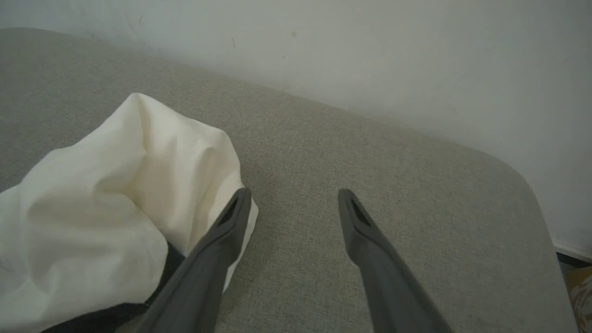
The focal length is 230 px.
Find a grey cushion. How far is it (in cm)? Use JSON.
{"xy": [449, 201], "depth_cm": 27.8}
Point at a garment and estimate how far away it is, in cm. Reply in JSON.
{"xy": [153, 181], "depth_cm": 16.2}
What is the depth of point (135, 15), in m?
0.47
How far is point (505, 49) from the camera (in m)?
0.31
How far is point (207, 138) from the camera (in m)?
0.18
